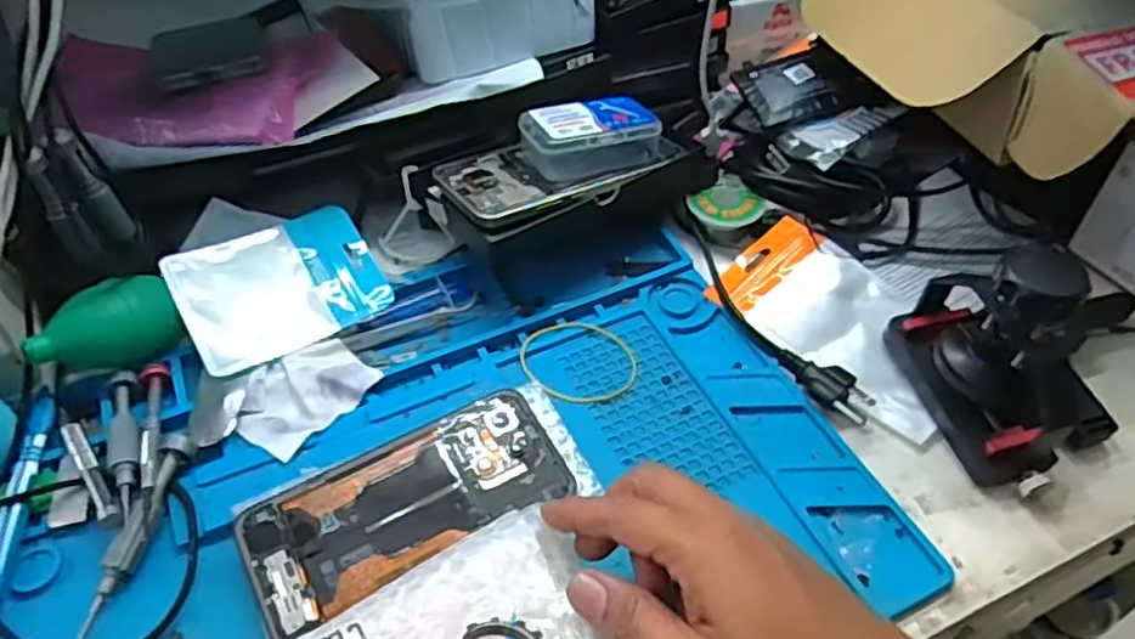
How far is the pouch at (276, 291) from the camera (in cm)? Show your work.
Endpoints: (182, 322), (368, 247)
Real size ≈ 12.7 cm
Apparent size = √((368 - 182)² + (322 - 247)²) = 201 px
Focal length ≈ 780 px
Depth = focal length × real size / apparent size = 780 × 12.7 / 201 = 49.3 cm
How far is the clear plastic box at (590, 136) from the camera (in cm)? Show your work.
Endpoints: (522, 151), (662, 128)
Real size ≈ 9.5 cm
Apparent size = √((662 - 522)² + (151 - 128)²) = 142 px
Depth = focal length × real size / apparent size = 780 × 9.5 / 142 = 52.2 cm
